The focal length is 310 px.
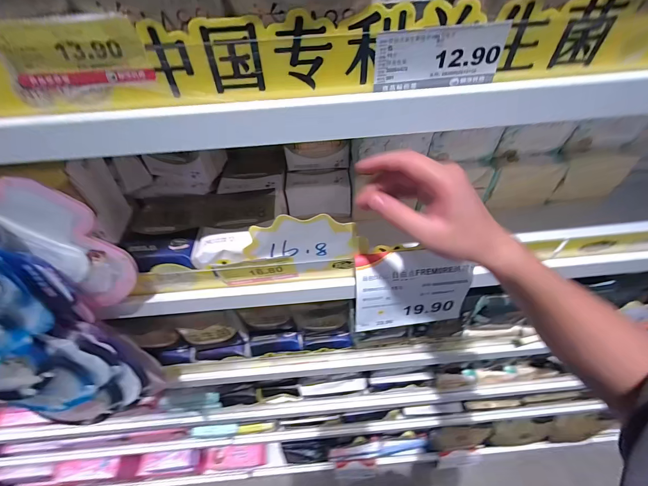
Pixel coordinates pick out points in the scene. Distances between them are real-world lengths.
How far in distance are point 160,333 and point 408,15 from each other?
0.51 m

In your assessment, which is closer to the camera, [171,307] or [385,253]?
[385,253]

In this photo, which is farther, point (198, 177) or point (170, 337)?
point (170, 337)

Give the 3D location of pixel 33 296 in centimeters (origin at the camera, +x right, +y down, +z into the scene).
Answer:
(-26.8, 5.0, 28.9)

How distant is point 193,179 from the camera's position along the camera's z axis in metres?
0.43

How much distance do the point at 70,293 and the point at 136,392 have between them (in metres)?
0.19

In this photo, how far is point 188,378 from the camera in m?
0.58

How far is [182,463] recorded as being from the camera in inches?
40.57

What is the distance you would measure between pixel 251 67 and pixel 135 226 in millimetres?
262

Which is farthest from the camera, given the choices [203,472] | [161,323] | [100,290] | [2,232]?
[203,472]

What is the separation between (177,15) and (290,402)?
0.80 metres

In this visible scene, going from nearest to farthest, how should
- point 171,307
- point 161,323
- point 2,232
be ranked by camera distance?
point 2,232 < point 171,307 < point 161,323

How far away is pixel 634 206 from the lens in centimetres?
64.4

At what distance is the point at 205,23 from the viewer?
0.19 m

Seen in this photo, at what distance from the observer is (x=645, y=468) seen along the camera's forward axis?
218 millimetres

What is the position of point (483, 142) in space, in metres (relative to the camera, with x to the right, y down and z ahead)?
(0.201, -0.127, 0.388)

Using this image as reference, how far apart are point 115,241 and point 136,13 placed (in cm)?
26.1

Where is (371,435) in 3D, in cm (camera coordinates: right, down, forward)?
(15.6, 62.6, 100.6)

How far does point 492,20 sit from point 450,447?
1.31 meters

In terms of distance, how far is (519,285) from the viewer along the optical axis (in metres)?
0.26

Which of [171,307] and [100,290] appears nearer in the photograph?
[100,290]

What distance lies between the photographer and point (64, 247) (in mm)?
293

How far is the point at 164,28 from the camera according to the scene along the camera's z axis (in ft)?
0.63
